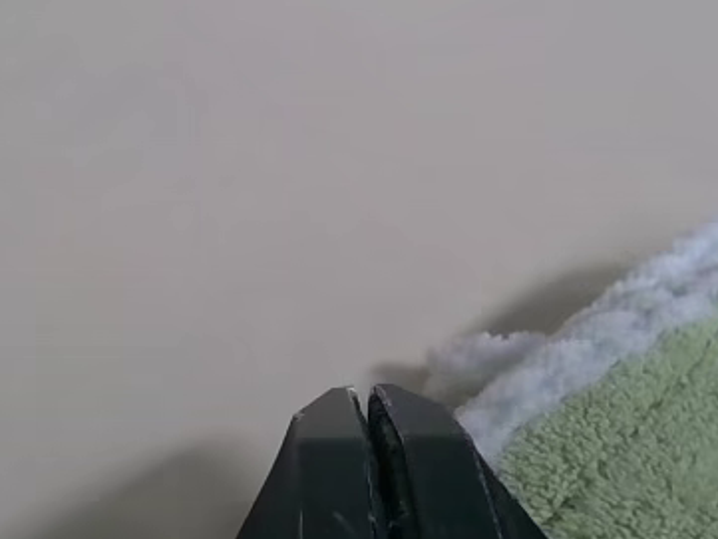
The camera sees point <32, 428> at a depth of 10.5 cm.
The direct distance between point <36, 450> and point <488, 343> works out to 7.1 cm.
The camera is separated from point <36, 450> by 10.3 cm.
Comparing how far point <659, 440> and point <452, 472> are from the camera, the nearer is point <452, 472>.
Comparing point <289, 323> and point <68, 462>, the more distant object is point <289, 323>.
The estimated depth of point <488, 343> from the camera is 12.8 cm.
Point <452, 472> and point <659, 440> sit about 4.7 cm from each other.
